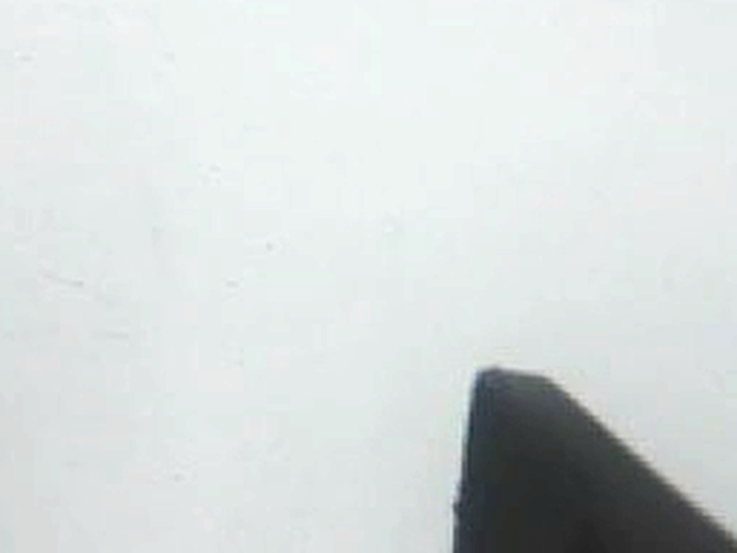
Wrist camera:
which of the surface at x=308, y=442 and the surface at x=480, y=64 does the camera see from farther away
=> the surface at x=480, y=64
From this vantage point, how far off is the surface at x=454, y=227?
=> 459 mm
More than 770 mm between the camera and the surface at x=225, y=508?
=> no
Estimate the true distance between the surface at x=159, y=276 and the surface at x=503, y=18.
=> 166 mm
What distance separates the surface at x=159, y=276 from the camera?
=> 436 mm
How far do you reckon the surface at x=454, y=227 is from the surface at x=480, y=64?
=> 73 mm
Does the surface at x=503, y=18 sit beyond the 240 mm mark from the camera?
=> yes
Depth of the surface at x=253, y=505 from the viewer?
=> 398 mm
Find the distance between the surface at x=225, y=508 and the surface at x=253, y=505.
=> 8 mm
